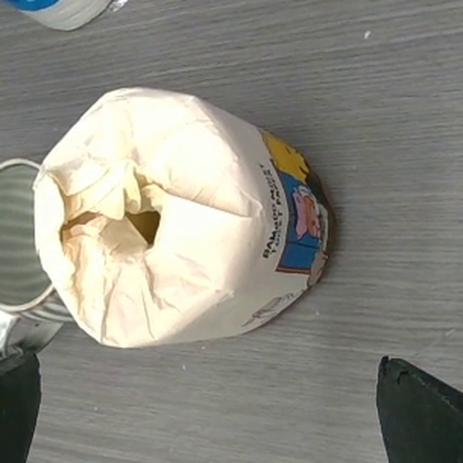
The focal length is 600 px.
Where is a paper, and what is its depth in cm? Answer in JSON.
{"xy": [184, 220], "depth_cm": 23.9}
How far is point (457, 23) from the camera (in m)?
0.30
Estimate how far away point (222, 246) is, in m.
0.23
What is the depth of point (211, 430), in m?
0.37
